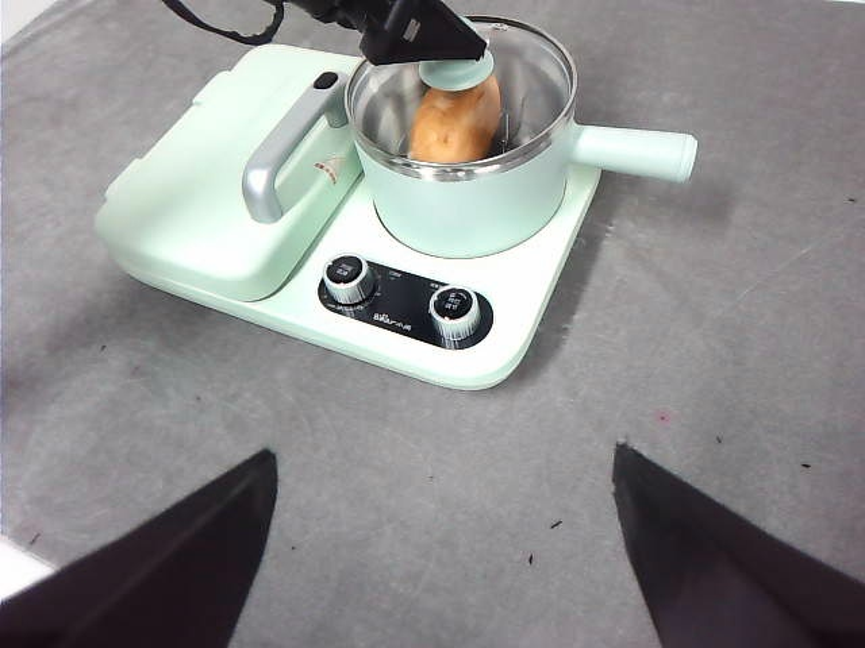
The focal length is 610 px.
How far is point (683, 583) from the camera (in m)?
0.09
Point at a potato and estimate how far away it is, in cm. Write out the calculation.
Position in the image: (456, 118)
Opposite edges: (415, 119), (499, 119)
Apparent size = 499 - 415 = 84 px
Actual size: about 6.3 cm
Distance = focal length * actual size / apparent size = 610 * 6.3 / 84 = 45.8 cm
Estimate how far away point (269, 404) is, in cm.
46.6
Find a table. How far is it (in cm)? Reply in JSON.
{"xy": [703, 339], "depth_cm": 44.9}
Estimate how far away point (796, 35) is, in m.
0.62
